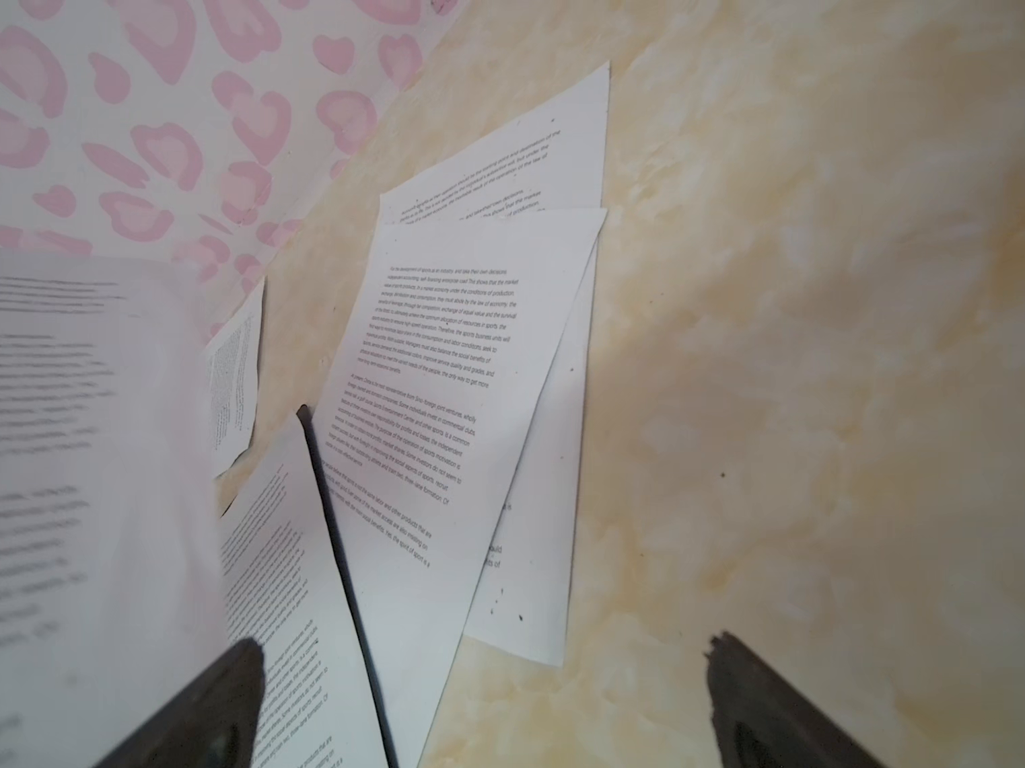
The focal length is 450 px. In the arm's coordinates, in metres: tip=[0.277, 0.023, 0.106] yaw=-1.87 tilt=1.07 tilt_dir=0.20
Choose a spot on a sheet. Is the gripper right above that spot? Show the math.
Sheet: pixel (533, 166)
Spot straight below the gripper: (653, 641)
Gap right in the picture ≈ -0.034 m
Gap up in the picture ≈ 0.244 m
Picture right, in the arm's axes = (cos(yaw), sin(yaw)) = (cos(-1.87), sin(-1.87)) = (-0.295, -0.956)
Picture up, in the arm's axes = (-sin(yaw), cos(yaw)) = (0.956, -0.295)
Move = gap right × picture right + gap up × picture up = -0.034 × (-0.295, -0.956) + 0.244 × (0.956, -0.295) = (0.243, -0.039) m
New position = tip + move = (0.277, 0.023) + (0.243, -0.039) = (0.520, -0.016) m
Length of the move = √(0.243² + (-0.039)²) = 0.246 m
Lined up (within 0.02 m)? 0.246 ≥ 0.02, so no
